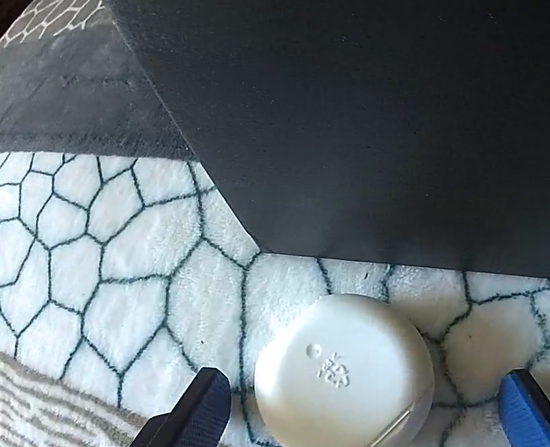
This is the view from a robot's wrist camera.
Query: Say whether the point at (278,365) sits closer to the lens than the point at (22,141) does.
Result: Yes.
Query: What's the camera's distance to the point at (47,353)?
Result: Somewhere near 0.143m.
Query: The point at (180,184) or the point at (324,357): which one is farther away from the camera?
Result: That's the point at (180,184).
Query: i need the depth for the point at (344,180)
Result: 0.086m or so.
